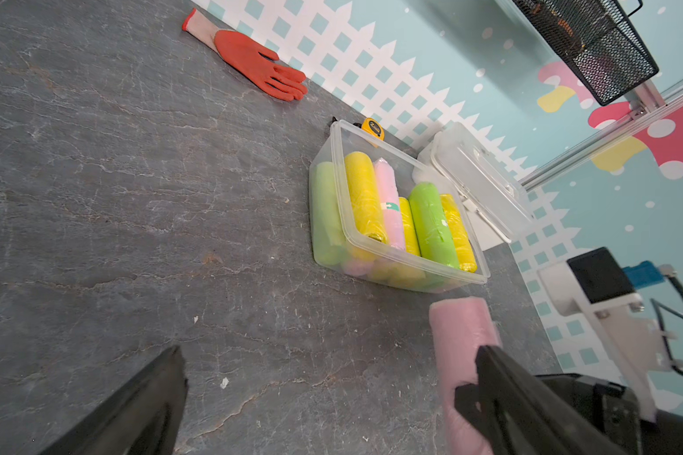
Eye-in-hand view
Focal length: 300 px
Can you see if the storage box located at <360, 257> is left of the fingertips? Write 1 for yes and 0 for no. 0
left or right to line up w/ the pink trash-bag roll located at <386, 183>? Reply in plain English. Right!
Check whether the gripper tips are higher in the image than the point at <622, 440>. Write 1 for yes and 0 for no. 1.
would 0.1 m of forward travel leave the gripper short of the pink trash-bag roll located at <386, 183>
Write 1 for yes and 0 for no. 1
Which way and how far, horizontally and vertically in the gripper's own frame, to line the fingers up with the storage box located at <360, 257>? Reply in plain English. In gripper coordinates, pointing the fingers straight at the storage box located at <360, 257> calls for a shift of 0.040 m to the right and 0.134 m down.
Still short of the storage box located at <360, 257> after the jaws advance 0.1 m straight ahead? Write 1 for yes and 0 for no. 1
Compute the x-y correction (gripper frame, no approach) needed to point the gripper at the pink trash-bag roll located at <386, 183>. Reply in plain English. You'd move 0.086 m to the right and 0.086 m down.
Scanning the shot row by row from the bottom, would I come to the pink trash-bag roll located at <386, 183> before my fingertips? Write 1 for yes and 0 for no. 0.
